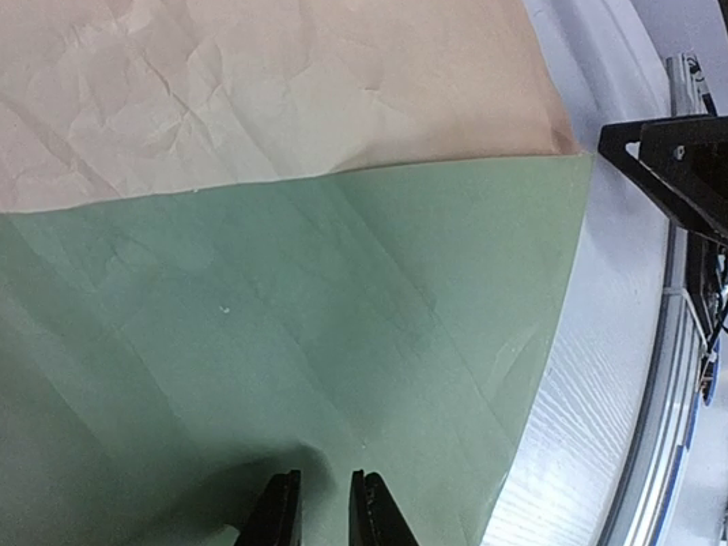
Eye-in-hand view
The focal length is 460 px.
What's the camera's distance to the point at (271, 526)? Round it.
3 inches
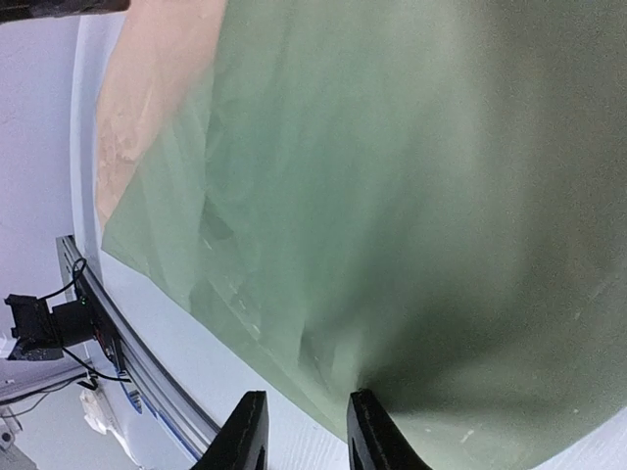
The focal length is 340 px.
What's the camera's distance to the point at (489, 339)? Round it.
4 inches
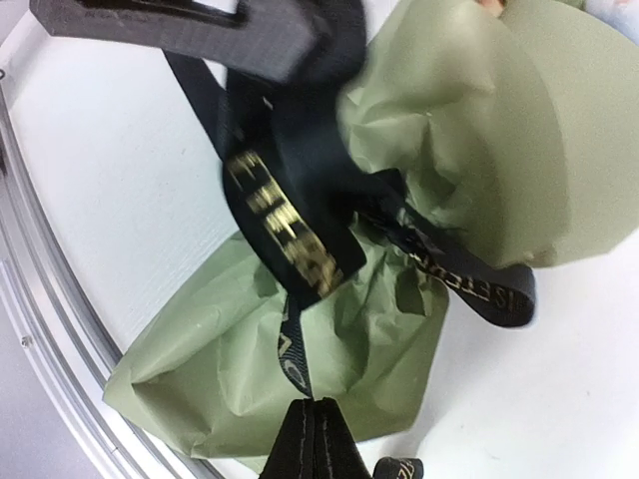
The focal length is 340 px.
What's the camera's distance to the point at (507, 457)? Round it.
6 inches
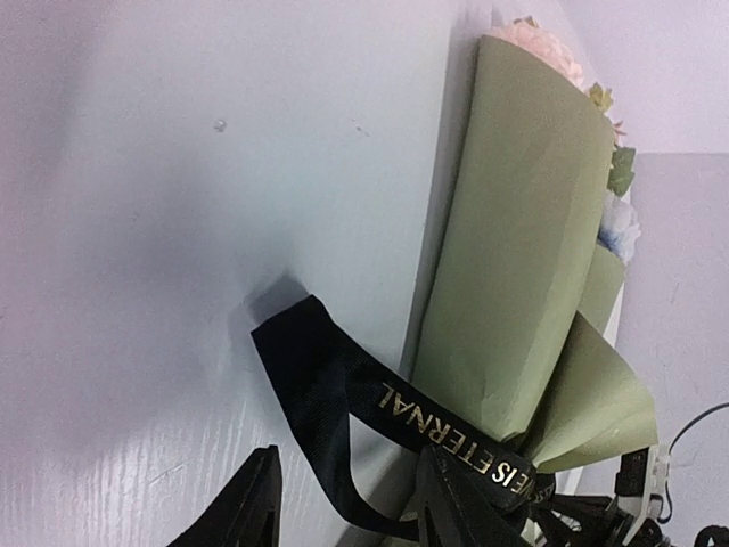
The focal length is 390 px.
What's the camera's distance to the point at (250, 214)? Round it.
5 inches
